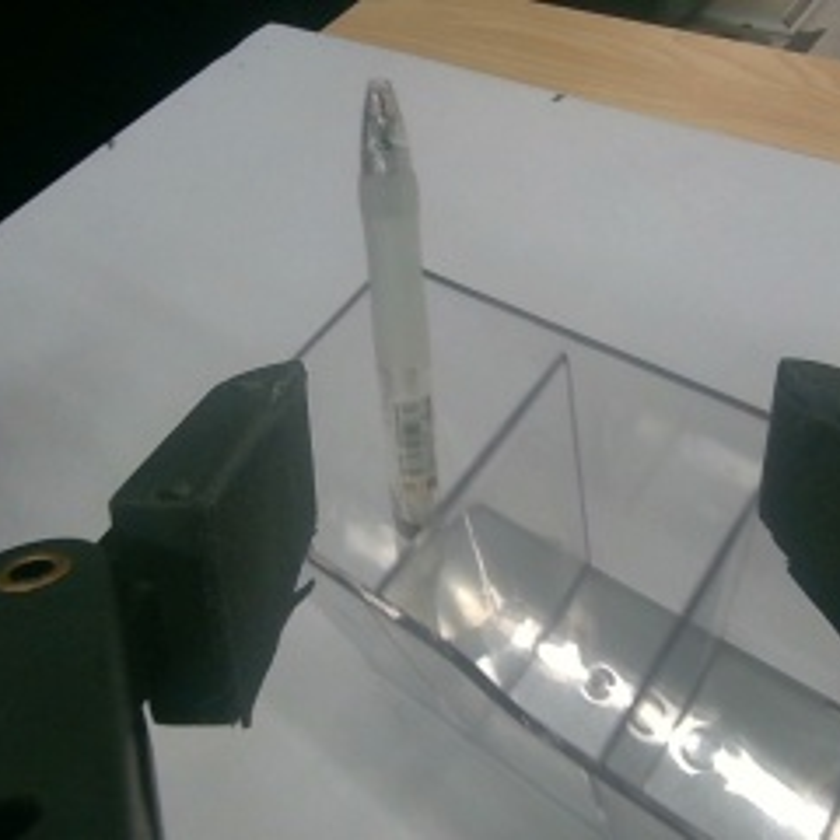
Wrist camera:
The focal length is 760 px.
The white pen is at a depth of 6.0 in.
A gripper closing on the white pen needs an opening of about 0.5 in.
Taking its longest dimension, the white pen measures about 3.8 in.
